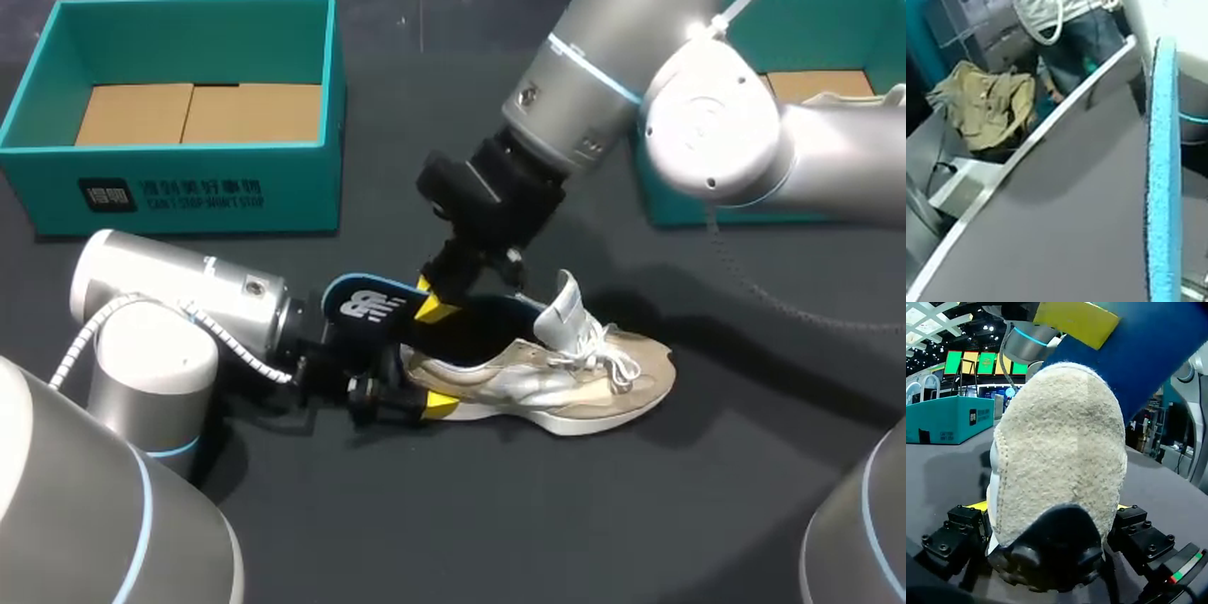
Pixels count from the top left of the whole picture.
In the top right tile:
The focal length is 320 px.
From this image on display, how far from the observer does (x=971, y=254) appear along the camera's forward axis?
15.96 inches

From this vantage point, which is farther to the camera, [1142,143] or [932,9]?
[932,9]

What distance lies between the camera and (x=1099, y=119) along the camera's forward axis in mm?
521

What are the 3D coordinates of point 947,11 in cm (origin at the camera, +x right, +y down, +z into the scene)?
(-75.8, -88.0, 184.5)

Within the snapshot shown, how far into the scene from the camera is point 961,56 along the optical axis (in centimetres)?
207.3

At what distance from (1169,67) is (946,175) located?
44.40 inches

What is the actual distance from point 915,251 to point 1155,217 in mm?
718

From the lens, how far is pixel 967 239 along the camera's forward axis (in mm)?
434

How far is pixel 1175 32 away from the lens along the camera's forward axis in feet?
0.754

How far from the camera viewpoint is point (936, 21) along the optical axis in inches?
74.28

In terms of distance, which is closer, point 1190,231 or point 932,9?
point 1190,231

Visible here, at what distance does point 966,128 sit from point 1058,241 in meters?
1.618

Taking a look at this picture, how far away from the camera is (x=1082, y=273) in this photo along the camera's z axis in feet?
1.003

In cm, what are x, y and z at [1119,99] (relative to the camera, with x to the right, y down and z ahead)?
(10.4, -9.0, 55.0)

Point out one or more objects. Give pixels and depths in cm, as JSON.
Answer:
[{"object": "insole", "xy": [1161, 193], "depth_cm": 8.7}]

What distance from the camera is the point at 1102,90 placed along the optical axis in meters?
0.605

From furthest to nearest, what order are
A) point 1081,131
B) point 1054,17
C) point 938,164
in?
1. point 1054,17
2. point 938,164
3. point 1081,131

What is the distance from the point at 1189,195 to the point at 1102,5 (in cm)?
109.0
